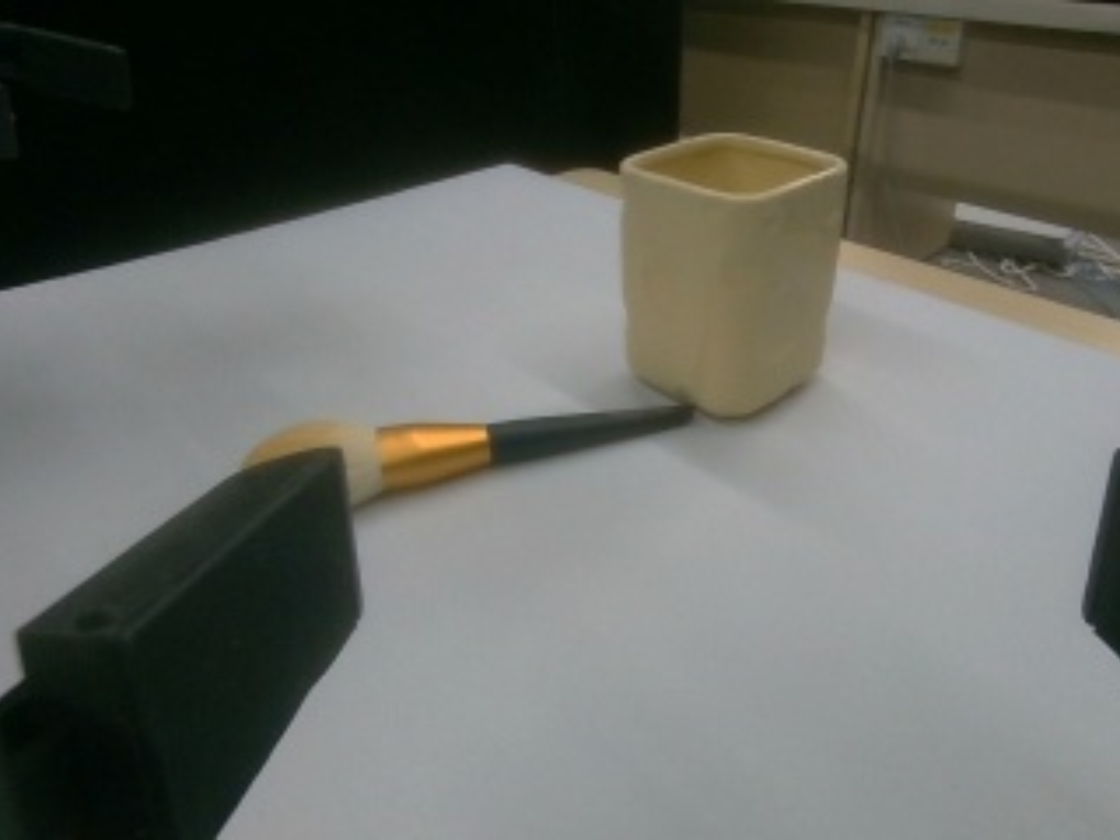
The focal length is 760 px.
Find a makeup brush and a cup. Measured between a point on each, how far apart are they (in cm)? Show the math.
Makeup brush: pixel (407, 456), depth ≈ 31.1 cm
Cup: pixel (768, 257), depth ≈ 31.5 cm
Gap in the image plane ≈ 16.9 cm
Depth gap = 31.5 - 31.1 = 0.4 cm
Total distance = sqrt(gap in the image plane^2 + depth gap^2) = sqrt(16.9^2 + 0.4^2) = 16.9 cm
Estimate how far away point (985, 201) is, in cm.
159.4
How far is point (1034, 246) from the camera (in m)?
2.184
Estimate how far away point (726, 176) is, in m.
0.378
